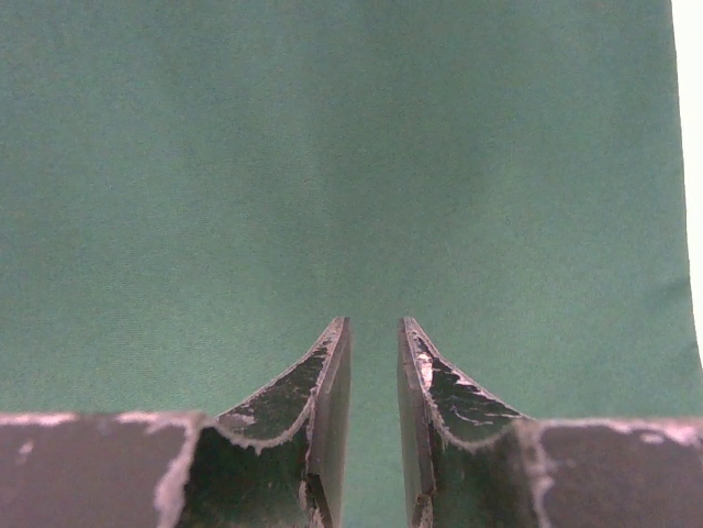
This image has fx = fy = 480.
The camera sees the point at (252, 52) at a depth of 202 millimetres.
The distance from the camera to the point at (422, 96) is 213 millimetres.
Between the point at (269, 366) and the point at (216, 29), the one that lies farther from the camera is the point at (269, 366).
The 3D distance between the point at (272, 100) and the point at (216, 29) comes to 35 millimetres.
